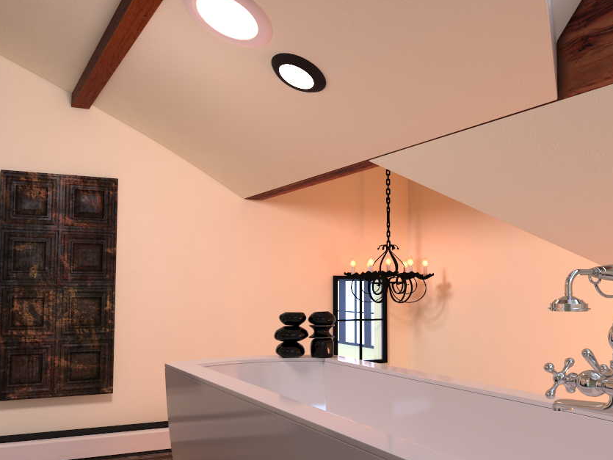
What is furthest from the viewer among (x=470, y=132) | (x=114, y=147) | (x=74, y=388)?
(x=114, y=147)

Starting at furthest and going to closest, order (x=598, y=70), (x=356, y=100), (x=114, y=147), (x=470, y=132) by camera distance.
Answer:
(x=114, y=147) → (x=356, y=100) → (x=470, y=132) → (x=598, y=70)

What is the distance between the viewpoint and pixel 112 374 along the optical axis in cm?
380

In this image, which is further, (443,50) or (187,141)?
(187,141)

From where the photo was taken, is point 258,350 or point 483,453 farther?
point 258,350

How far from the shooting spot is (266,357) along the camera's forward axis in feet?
9.41

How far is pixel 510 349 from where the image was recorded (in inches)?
156

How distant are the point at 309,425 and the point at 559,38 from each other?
1439 millimetres

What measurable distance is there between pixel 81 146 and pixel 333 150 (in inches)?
66.4

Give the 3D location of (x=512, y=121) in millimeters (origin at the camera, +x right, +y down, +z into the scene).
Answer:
(702, -369, 2243)

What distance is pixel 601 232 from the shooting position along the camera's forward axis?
2245mm

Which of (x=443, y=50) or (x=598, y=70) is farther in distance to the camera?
(x=443, y=50)

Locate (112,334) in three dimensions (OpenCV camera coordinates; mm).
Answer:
(-1147, 621, 3810)

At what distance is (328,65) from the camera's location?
2481mm

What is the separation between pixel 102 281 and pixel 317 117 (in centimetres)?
176

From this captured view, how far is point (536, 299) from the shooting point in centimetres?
381

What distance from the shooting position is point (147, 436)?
12.1 ft

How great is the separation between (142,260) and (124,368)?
0.67 meters

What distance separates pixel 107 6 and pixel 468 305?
286 cm

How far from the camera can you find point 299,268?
448cm

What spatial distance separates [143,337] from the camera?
3.96m

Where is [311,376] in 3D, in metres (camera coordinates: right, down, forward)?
(0.02, 0.65, 2.86)

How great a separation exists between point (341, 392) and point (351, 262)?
5.85 ft
